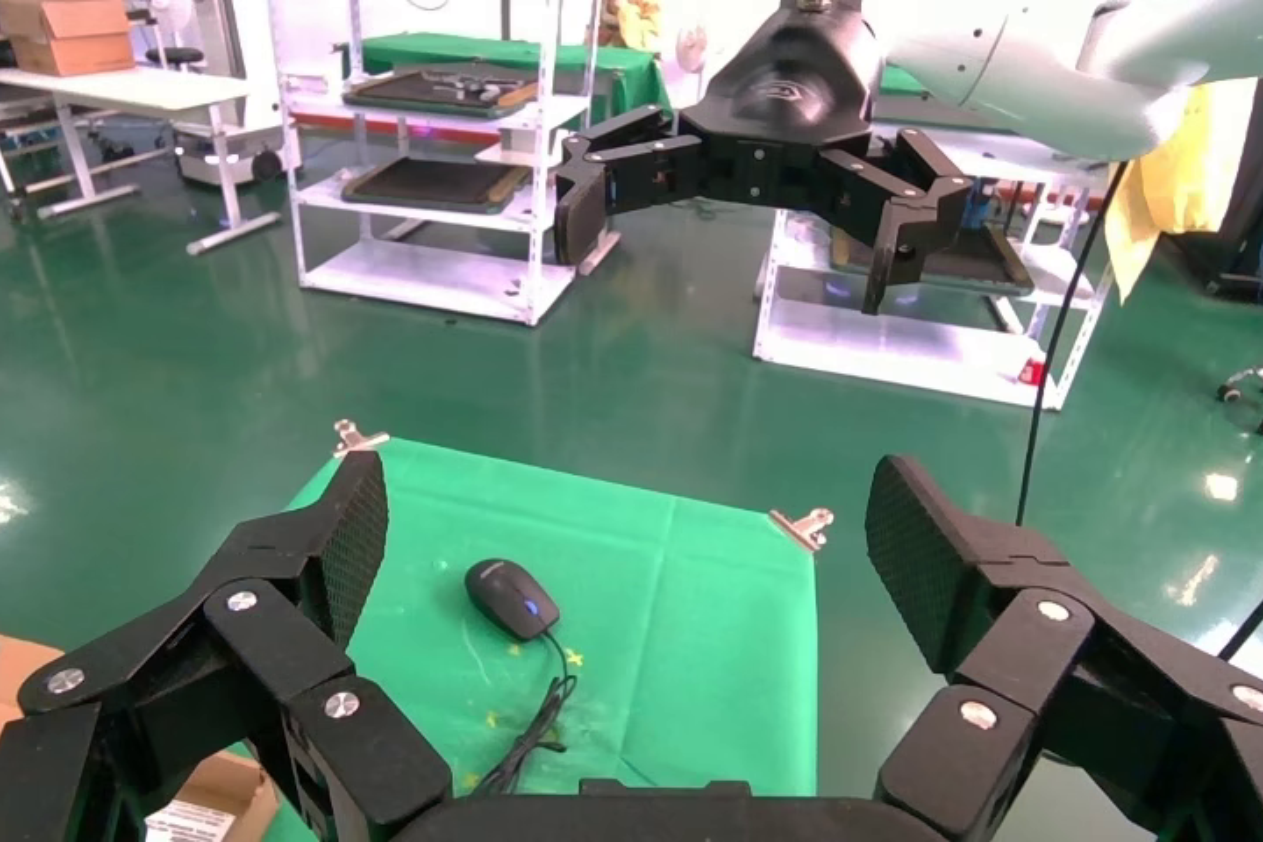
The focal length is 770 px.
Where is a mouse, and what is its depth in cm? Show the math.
Location: (504, 588)
Edges: (476, 563), (544, 631)
Size in the image = sqrt((544 - 476)**2 + (631 - 563)**2) = 96 px
True size ~ 9.1 cm
Distance = focal length * true size / size in the image = 770 * 9.1 / 96 = 73.0 cm
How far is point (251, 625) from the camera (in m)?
0.099
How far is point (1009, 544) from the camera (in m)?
0.123
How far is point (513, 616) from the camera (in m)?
0.692
